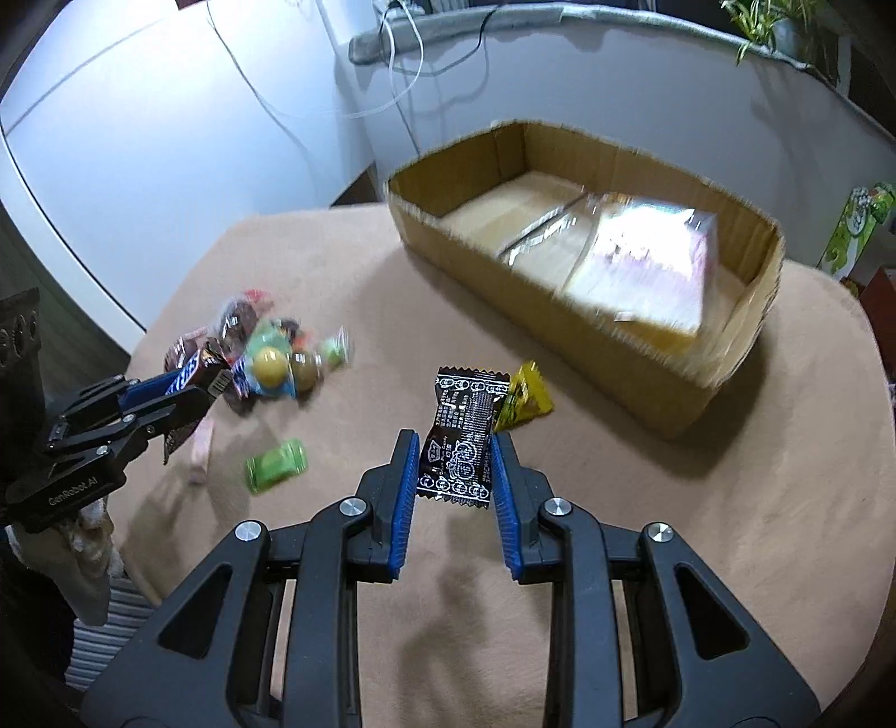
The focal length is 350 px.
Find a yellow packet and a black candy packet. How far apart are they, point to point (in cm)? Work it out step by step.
Yellow packet: pixel (527, 400), depth: about 17.9 cm
Black candy packet: pixel (455, 463), depth: about 11.4 cm
Difference in the image plane: about 4.1 cm
Depth difference = 17.9 - 11.4 = 6.5 cm
Total distance = sqrt(difference in the image plane^2 + depth difference^2) = sqrt(4.1^2 + 6.5^2) = 7.7 cm
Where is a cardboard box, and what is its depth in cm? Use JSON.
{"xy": [465, 198], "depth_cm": 29.7}
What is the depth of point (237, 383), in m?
0.226
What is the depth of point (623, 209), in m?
0.198
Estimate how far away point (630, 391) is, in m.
0.152
